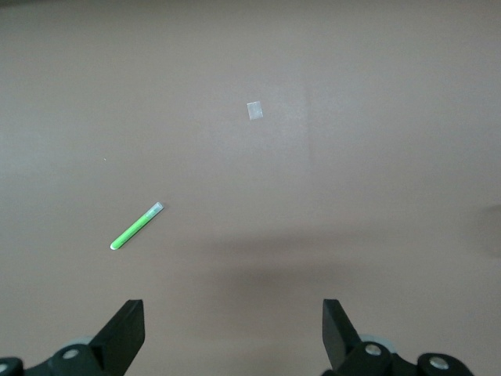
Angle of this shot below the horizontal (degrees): 82
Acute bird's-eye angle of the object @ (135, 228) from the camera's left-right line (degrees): 41
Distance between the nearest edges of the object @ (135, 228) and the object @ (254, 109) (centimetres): 23
